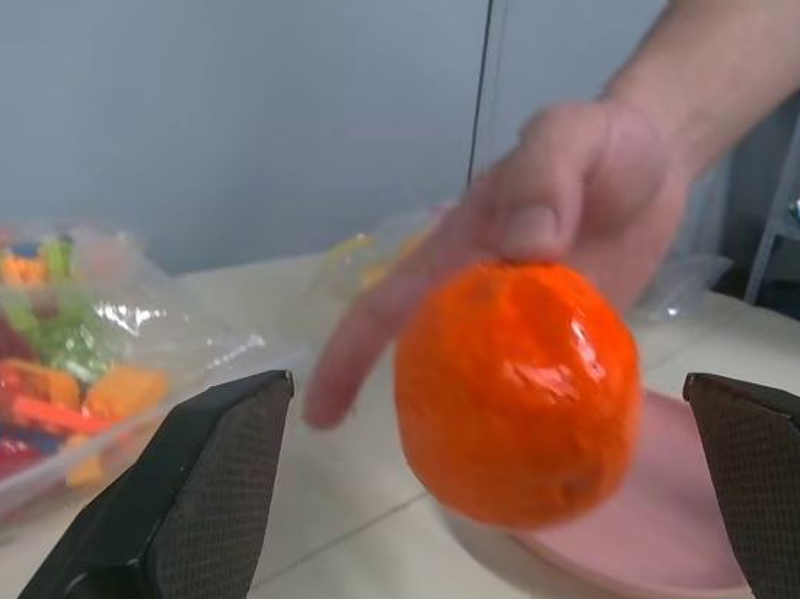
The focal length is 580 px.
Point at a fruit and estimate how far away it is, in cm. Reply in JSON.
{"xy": [519, 381], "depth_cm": 10.0}
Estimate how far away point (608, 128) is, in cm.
16.3
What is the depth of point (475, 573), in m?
0.275
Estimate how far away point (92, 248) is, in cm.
42.7
